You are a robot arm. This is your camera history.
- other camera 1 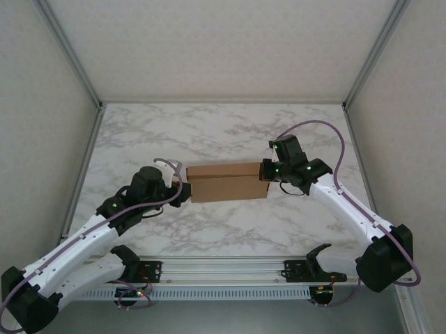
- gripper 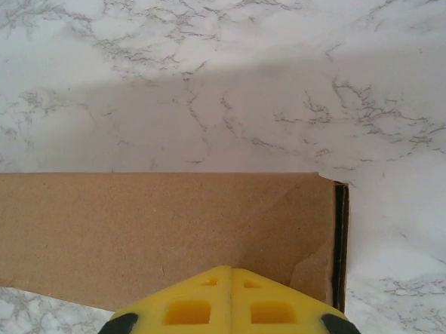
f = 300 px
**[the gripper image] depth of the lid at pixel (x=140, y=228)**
Measured from the camera, the lid at pixel (x=140, y=228) is 4.4 inches away.

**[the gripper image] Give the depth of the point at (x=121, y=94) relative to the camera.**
The distance between the camera and the point at (x=121, y=94) comes out to 13.3 inches.

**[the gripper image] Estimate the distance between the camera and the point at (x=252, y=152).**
The distance between the camera and the point at (x=252, y=152) comes out to 10.6 inches.

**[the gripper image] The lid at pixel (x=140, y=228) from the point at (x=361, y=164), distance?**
Measured in 3D, the distance from the lid at pixel (x=140, y=228) to the point at (x=361, y=164) is 7.3 inches.

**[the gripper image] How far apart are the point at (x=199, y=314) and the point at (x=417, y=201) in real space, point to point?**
As the crow flies, the point at (x=199, y=314) to the point at (x=417, y=201) is 8.1 inches.

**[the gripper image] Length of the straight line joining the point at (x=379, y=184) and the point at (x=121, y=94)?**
The Euclidean distance from the point at (x=379, y=184) to the point at (x=121, y=94) measures 10.9 inches.

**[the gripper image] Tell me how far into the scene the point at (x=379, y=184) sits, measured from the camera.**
The point at (x=379, y=184) has a depth from the camera of 8.8 inches.

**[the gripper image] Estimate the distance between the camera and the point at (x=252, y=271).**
The depth at the point at (x=252, y=271) is 3.6 inches.

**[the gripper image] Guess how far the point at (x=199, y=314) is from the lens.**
The z-distance from the camera to the point at (x=199, y=314) is 2.8 inches.

